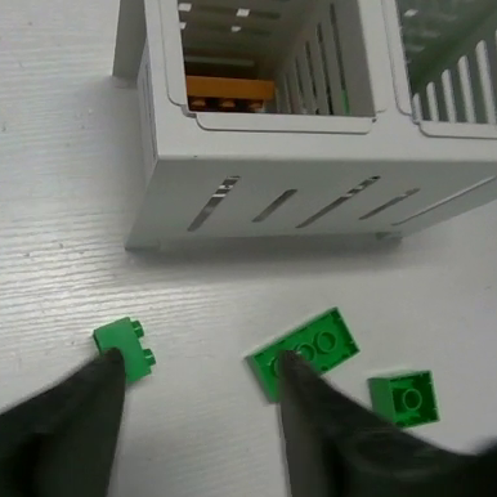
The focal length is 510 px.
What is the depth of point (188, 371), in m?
0.294
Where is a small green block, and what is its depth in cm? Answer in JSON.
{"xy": [323, 340], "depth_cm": 31.2}
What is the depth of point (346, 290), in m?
0.328
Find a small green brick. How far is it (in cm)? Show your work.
Location: (122, 334)
Edge pixels: (112, 322), (140, 379)
Apparent size = √((140 - 112)² + (379 - 322)²) = 64 px
Actual size ≈ 3.2 cm
Depth = focal length · actual size / apparent size = 510 · 3.2 / 64 = 25.5 cm
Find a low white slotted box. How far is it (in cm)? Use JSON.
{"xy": [424, 104], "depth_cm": 29.8}
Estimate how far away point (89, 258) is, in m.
0.287
